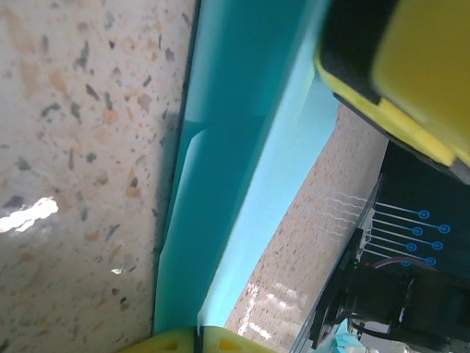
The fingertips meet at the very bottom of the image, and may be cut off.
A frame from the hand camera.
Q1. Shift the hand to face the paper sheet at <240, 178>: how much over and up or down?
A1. 0.8 cm to the right, 4.7 cm up

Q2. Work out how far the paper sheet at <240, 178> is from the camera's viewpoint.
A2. 7.0 cm

